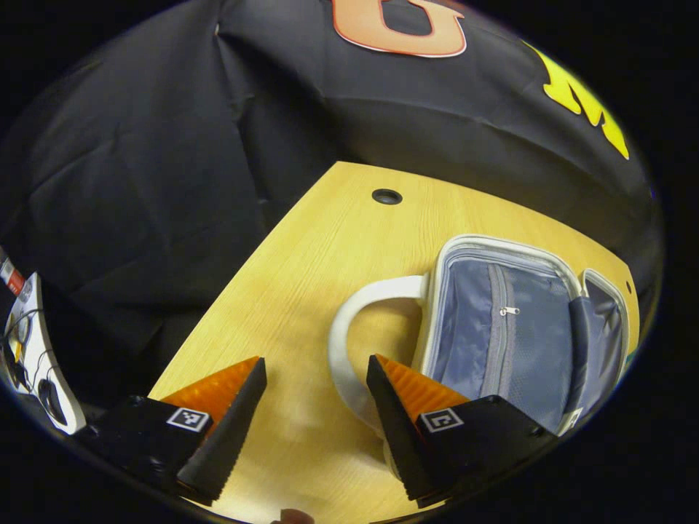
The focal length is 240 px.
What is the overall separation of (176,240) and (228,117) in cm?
32.7

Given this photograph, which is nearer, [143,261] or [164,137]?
[164,137]

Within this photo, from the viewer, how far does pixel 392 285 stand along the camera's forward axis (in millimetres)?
197

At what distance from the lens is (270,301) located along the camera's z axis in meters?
0.22

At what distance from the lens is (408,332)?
8.04 inches

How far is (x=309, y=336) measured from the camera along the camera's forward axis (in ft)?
0.64

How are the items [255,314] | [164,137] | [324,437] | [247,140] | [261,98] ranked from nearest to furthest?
[324,437] < [255,314] < [164,137] < [261,98] < [247,140]

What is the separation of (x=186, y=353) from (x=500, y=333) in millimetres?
297

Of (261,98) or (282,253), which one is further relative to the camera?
(261,98)

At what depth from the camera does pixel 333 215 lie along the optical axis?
1.076ft

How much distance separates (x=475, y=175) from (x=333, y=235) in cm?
37.5

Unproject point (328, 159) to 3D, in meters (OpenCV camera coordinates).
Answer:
(-0.043, -0.273, 0.493)

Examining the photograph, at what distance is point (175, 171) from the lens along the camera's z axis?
32.5cm

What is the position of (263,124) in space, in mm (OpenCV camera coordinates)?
(-178, -347, 400)

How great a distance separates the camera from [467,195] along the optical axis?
17.24 inches

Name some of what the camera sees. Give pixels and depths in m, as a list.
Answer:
- small suitcase [507, 327]: 0.179 m
- wooden table [310, 269]: 0.252 m

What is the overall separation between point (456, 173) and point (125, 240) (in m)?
0.72

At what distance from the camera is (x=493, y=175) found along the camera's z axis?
0.41 metres
